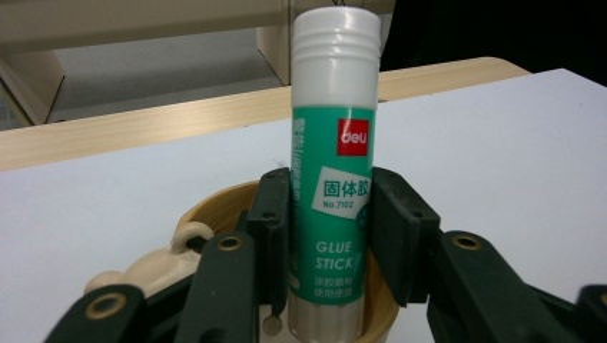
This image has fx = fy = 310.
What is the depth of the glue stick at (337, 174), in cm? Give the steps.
Physical span ≈ 2.1 cm
Edges: (290, 172), (372, 177)
Span in pixels = sqrt((372 - 290)^2 + (177 - 172)^2) = 82 px
Distance from the camera = focal length * physical span / span in pixels = 310 * 2.1 / 82 = 7.9 cm
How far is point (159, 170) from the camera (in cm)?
23.9
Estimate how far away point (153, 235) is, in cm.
19.5
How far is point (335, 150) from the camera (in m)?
0.07
